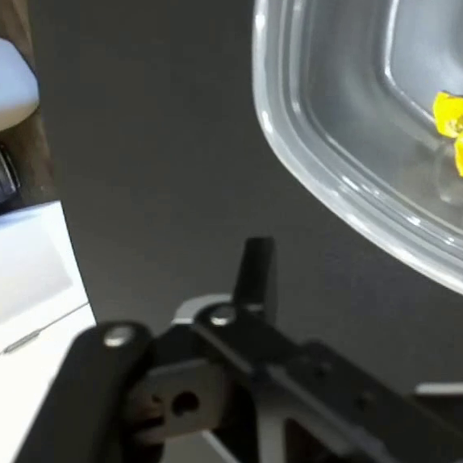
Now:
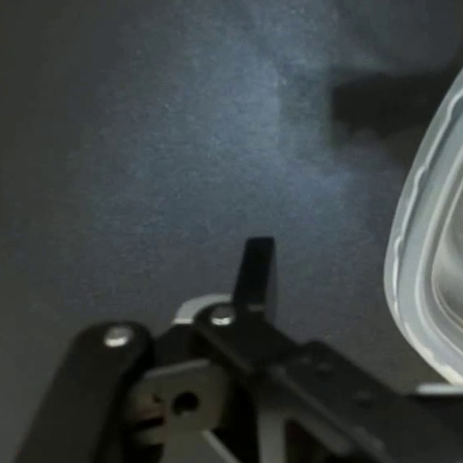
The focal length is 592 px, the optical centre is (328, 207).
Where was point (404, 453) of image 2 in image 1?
on the gripper
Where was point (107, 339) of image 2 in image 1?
on the gripper
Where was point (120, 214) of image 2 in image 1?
[134, 77]
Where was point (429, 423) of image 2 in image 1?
on the gripper
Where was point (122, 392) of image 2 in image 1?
on the gripper
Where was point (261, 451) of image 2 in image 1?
on the gripper
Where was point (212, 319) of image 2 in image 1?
on the gripper
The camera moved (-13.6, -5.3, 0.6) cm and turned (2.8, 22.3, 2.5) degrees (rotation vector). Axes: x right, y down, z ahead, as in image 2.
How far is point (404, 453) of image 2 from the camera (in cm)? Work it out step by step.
In image 1: it moves with the camera, so can't triangulate
Depth by eye ≈ 7.3 cm
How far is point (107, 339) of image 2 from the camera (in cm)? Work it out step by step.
In image 1: it moves with the camera, so can't triangulate
Depth by eye ≈ 10.6 cm
